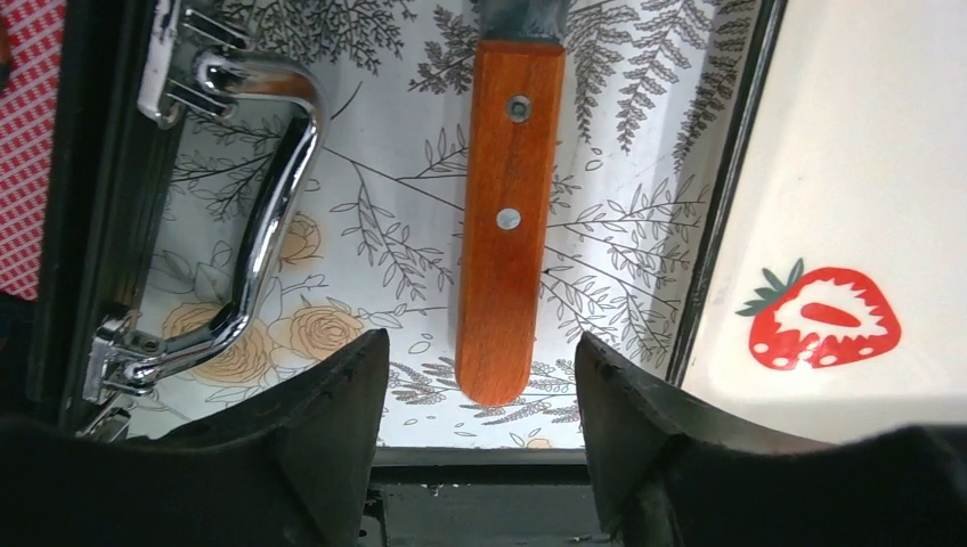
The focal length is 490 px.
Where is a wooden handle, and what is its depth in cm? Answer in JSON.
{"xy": [518, 71], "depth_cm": 12.2}
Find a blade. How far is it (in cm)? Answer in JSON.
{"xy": [542, 29], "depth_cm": 12.8}
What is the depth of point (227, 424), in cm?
7.5
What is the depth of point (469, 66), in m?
0.13
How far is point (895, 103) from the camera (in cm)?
13.8
